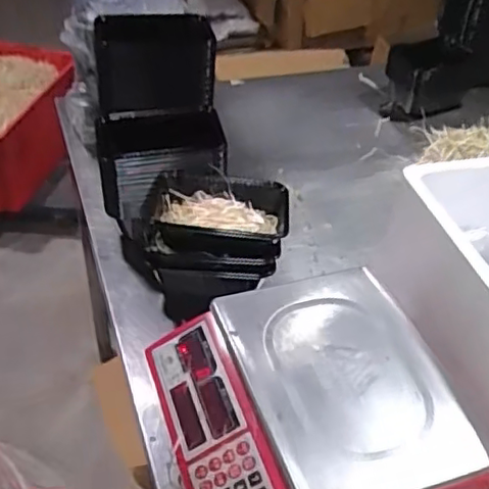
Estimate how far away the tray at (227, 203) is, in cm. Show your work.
Edge pixels: (156, 199), (288, 211)
Real size: about 18.0 cm
Size in the image = sqrt((288 - 156)^2 + (211 - 199)^2) = 133 px
Focal length: about 640 px
Distance = focal length * real size / size in the image = 640 * 18.0 / 133 = 86.6 cm
